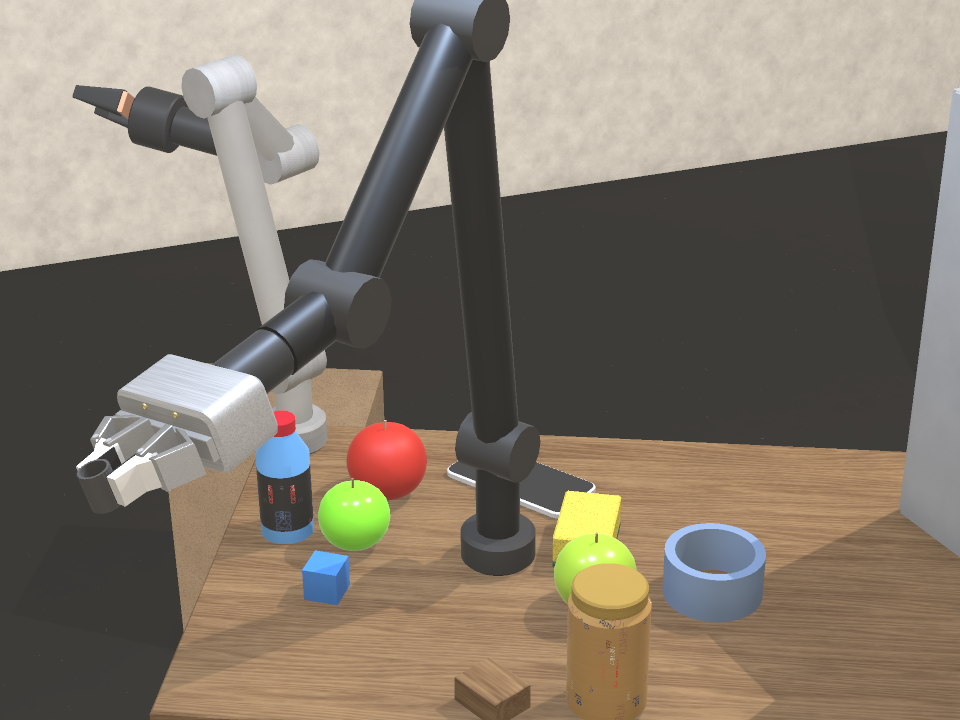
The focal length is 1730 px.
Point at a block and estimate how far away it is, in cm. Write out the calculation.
Location: (326, 577)
Edges: (321, 602), (330, 553)
Apparent span = sqrt((330 - 321)**2 + (602 - 553)**2) = 50 px
Actual span ~ 4.7 cm
Distance = focal length * actual span / apparent span = 1730 * 4.7 / 50 = 162.6 cm
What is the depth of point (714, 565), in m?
1.698
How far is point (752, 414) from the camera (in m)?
3.864
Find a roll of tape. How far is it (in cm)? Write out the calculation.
Location: (713, 589)
Edges: (663, 570), (763, 575)
Apparent span = sqrt((763 - 663)**2 + (575 - 570)**2) = 100 px
Actual span ~ 9.3 cm
Distance = focal length * actual span / apparent span = 1730 * 9.3 / 100 = 160.9 cm
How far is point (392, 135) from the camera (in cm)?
136.3
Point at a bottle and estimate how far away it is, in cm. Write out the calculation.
Location: (285, 484)
Edges: (279, 411), (288, 543)
Apparent span = sqrt((288 - 279)**2 + (543 - 411)**2) = 132 px
Actual span ~ 13.9 cm
Distance = focal length * actual span / apparent span = 1730 * 13.9 / 132 = 182.2 cm
